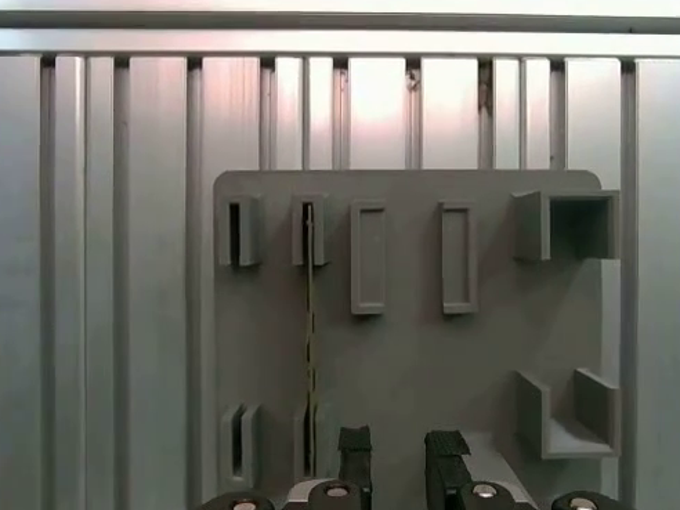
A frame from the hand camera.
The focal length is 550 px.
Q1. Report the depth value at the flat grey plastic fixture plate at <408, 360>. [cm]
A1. 29.2 cm

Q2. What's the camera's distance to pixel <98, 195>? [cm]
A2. 30.3 cm

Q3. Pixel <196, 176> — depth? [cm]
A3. 30.3 cm

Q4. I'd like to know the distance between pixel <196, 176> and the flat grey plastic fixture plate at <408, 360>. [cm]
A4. 15.2 cm

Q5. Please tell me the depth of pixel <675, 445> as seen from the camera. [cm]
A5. 29.6 cm

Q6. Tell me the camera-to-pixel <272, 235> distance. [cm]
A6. 29.1 cm

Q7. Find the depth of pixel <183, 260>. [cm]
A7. 30.2 cm

